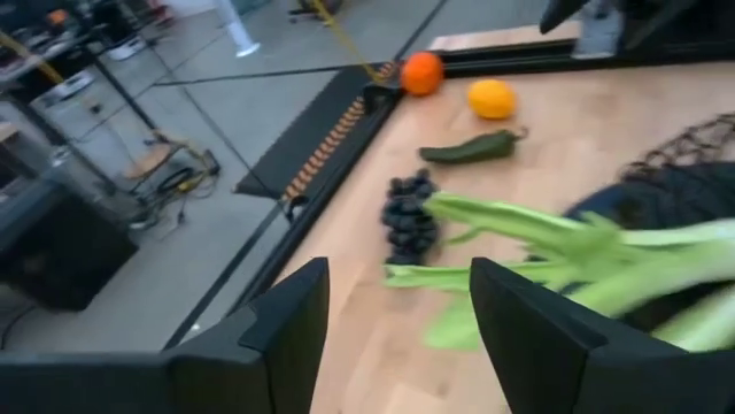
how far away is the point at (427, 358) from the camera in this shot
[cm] Roughly 34.6 cm from the viewpoint.
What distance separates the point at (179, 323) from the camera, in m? 1.697 m from the camera.
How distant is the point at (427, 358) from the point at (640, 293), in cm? Close to 21.5 cm.
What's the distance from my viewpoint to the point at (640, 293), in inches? 6.6 in from the camera.
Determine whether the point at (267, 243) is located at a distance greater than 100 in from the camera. no
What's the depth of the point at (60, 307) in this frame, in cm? Maybe 199.3 cm.
